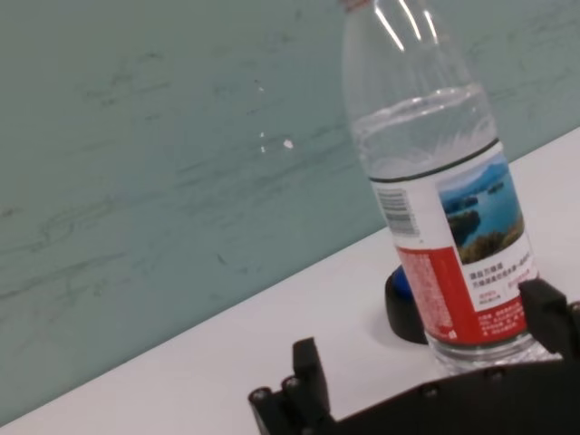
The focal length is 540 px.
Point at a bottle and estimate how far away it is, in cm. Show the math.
Pixel: (430, 147)
Endpoints: (378, 201), (505, 160)
Size in pixels = sqrt((505 - 378)^2 + (201 - 160)^2) = 133 px
True size: about 5.9 cm
Depth = focal length * true size / size in pixels = 540 * 5.9 / 133 = 24.0 cm
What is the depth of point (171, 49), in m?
0.478
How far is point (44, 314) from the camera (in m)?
0.470
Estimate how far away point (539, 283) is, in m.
0.195
